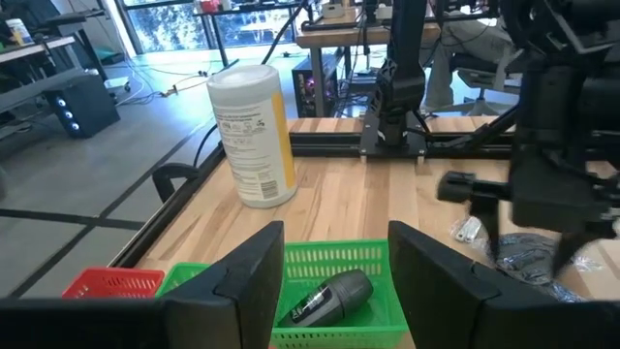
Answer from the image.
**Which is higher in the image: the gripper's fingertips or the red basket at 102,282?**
the gripper's fingertips

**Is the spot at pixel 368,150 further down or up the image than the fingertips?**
up

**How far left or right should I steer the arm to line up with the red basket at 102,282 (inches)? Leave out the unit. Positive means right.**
-10.8

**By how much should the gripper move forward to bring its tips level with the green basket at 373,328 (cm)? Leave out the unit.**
13.0

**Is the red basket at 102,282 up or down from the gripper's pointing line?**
down

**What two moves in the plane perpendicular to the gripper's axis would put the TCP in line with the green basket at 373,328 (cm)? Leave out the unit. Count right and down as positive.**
[4.7, 17.6]

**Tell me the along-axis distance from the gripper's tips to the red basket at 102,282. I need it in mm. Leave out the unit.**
224

